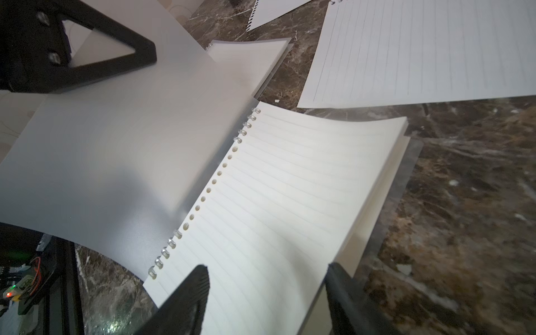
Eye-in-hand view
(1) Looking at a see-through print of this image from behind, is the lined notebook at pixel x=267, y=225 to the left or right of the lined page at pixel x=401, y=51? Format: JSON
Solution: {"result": "right"}
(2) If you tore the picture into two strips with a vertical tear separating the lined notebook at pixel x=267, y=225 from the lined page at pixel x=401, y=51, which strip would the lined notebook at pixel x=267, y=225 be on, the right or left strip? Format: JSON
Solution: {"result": "left"}
